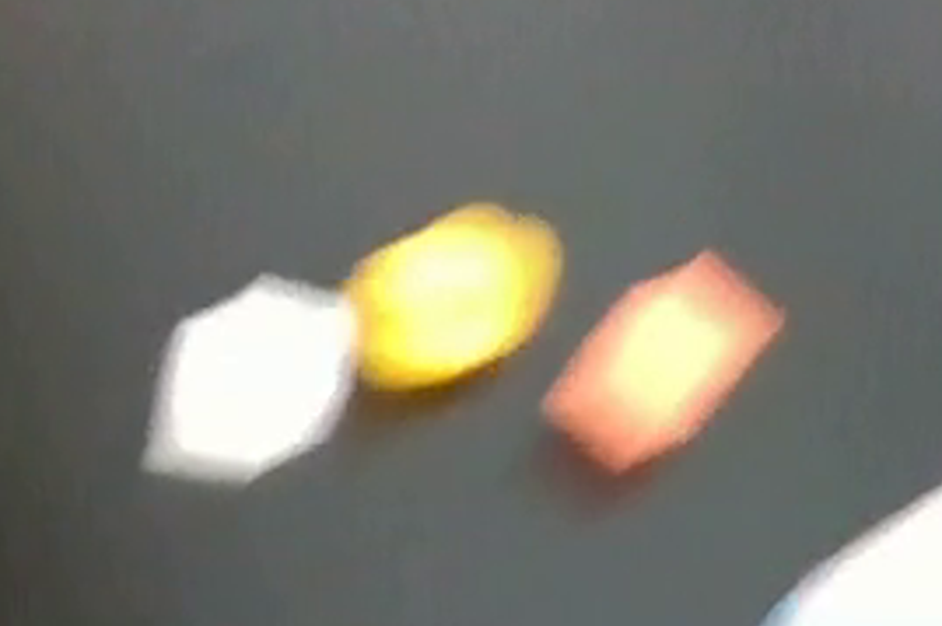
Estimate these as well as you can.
<question>How wide does the hand have to open to take the yellow rubber duck?</question>
<answer>4.8 cm</answer>
